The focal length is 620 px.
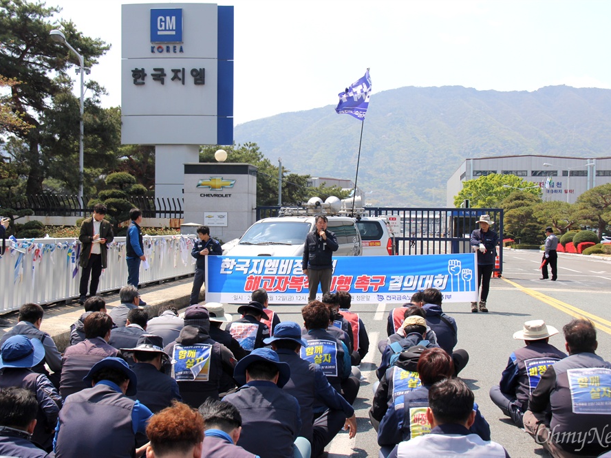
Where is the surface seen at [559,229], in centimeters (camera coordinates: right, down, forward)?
(2776, 4, 6813)

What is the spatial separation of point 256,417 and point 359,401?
326 cm

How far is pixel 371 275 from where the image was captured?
1348cm

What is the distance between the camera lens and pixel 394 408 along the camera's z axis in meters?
4.48

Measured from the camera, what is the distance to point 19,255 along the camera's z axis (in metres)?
10.2

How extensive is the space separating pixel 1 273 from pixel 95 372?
664 centimetres

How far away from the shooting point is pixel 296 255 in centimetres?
1401

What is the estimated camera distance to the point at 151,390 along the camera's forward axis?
4.76 meters

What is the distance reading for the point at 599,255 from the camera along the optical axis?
153 feet

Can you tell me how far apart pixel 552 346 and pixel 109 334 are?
4.09m

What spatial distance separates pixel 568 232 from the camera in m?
62.1

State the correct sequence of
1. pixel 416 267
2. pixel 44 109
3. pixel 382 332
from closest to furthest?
pixel 382 332 < pixel 416 267 < pixel 44 109

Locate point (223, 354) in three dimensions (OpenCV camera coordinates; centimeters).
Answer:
(-73, 112, 555)

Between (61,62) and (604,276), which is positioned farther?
(61,62)

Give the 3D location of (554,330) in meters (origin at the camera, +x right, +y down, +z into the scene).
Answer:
(2.42, 0.99, 6.04)

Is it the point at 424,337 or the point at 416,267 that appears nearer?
the point at 424,337

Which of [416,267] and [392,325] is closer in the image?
[392,325]

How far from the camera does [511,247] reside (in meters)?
73.1

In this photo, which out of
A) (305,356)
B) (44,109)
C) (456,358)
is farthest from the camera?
(44,109)

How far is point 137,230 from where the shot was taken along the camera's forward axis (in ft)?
41.2

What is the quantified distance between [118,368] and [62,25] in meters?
31.4

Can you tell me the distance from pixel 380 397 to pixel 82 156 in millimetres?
27088

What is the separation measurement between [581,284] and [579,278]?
115 inches
